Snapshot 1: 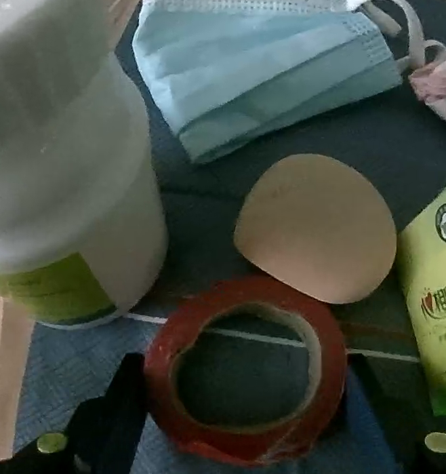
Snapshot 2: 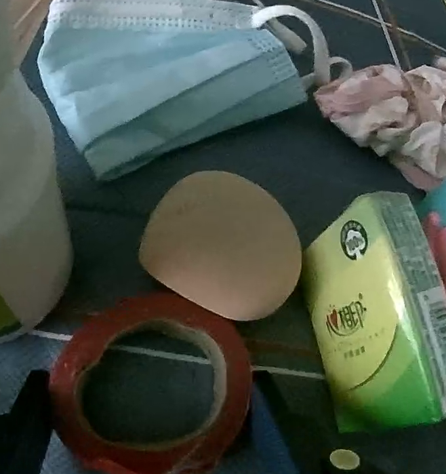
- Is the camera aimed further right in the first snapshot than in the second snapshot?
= no
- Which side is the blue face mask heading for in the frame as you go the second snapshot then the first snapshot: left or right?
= right
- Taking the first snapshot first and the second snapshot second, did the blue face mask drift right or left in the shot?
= left
